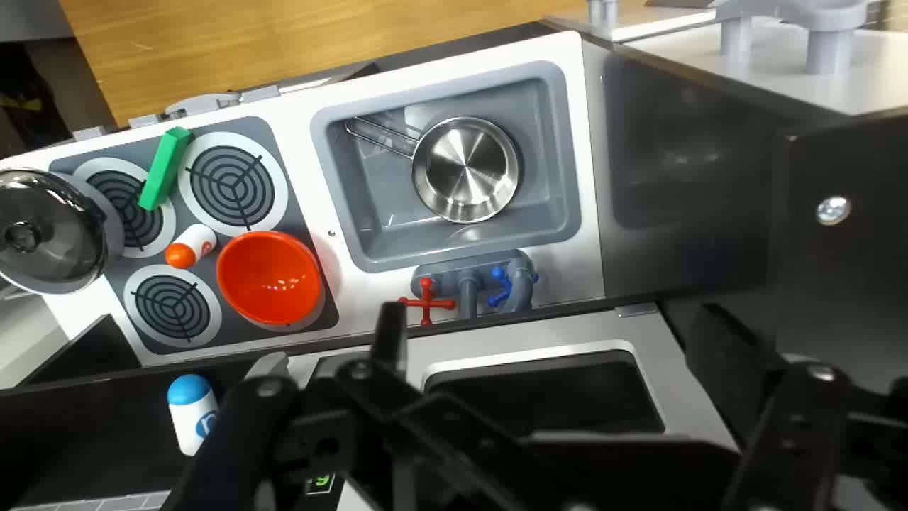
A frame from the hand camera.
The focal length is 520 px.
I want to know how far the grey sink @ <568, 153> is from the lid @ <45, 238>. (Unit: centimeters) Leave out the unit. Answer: 51.1
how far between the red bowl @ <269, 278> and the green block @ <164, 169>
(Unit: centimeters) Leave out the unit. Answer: 15.2
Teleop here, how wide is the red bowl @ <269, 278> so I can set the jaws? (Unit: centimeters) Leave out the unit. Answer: 11.3
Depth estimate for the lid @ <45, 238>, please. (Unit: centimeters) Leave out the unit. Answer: 49.7
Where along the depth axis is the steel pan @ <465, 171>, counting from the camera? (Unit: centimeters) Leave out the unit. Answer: 58.5
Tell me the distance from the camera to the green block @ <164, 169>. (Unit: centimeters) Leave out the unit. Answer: 52.5
